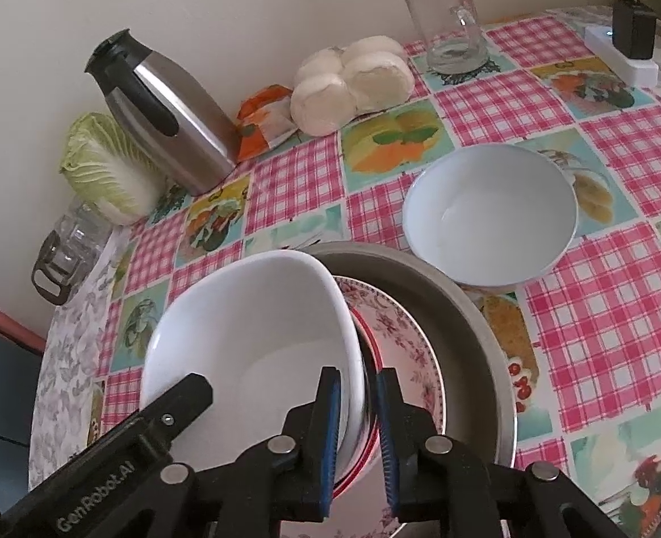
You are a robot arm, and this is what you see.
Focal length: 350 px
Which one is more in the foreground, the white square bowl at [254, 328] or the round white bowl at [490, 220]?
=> The white square bowl.
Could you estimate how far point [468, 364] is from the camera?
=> Approximately 15.5 centimetres.
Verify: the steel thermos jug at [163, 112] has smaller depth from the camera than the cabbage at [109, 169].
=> Yes.
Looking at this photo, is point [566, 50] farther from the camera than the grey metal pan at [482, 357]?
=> Yes.
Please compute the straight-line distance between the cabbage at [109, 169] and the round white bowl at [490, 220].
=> Approximately 52.2 centimetres.
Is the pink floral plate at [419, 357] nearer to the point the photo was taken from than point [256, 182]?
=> Yes.
